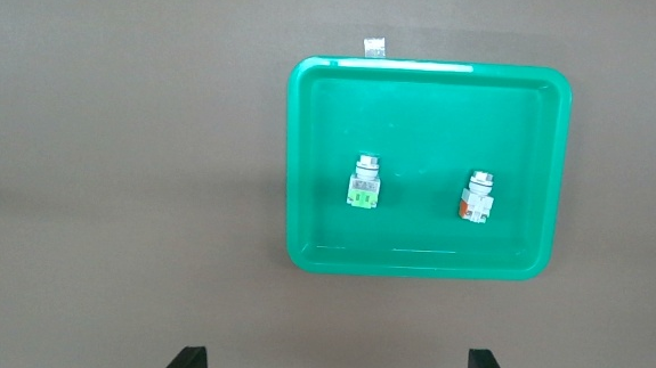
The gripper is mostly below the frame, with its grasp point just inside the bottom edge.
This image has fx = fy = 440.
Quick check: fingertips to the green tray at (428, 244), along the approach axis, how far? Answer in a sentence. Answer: The forward offset of the green tray from the gripper's fingertips along the gripper's axis is 41.6 cm.
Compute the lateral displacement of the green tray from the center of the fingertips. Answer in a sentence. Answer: Relative to the jaws, the side-to-side position of the green tray is 9.0 cm to the right.
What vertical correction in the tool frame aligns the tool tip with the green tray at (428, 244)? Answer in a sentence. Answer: The TCP, moving up or down in the gripper's frame to center on the green tray at (428, 244), needs to go 4.3 cm down.
